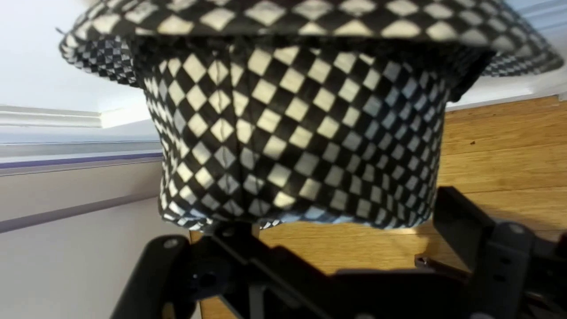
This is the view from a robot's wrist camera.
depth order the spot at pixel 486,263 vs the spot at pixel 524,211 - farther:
the spot at pixel 524,211
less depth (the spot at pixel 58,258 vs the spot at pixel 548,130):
the spot at pixel 58,258
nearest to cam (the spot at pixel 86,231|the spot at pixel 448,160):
the spot at pixel 86,231
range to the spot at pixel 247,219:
110 millimetres
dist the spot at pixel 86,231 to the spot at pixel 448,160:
1269 millimetres
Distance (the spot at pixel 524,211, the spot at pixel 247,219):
1339 millimetres
